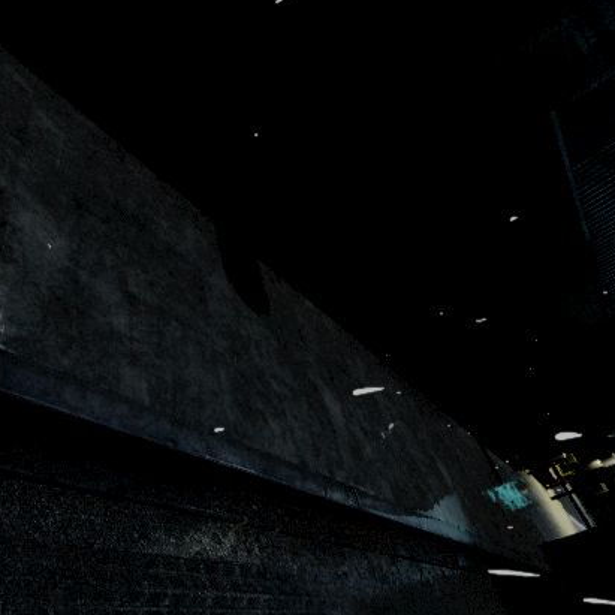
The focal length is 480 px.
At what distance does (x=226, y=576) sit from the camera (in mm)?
3931

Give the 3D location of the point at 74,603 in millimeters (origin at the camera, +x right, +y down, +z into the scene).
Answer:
(-1453, 1852, 2698)

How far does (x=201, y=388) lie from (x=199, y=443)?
703 millimetres

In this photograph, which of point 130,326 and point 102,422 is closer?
point 102,422

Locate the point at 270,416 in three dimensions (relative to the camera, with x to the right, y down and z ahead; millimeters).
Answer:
(-468, 1331, 5632)

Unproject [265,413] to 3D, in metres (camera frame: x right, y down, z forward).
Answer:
(-0.52, 1.28, 5.58)

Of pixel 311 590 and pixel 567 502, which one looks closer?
pixel 311 590

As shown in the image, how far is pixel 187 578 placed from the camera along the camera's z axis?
11.7 ft

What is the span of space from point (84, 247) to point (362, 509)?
475 cm

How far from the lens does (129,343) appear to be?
4.16 metres

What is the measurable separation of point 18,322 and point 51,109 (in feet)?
10.7

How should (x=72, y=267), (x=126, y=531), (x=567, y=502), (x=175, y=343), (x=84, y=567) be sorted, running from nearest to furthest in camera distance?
(x=84, y=567)
(x=126, y=531)
(x=72, y=267)
(x=175, y=343)
(x=567, y=502)

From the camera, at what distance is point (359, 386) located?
9.35m

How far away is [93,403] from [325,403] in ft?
14.7

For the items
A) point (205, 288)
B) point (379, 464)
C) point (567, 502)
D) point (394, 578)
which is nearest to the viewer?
point (205, 288)

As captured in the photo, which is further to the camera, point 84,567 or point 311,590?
point 311,590

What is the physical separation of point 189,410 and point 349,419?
402 cm

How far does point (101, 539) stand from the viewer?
10.2 ft

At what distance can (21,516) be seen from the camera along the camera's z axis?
2.72 meters

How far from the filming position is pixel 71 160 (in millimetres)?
5060

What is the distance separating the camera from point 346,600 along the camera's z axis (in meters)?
5.30

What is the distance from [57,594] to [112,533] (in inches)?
23.4

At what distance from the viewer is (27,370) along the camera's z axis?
3.04 meters
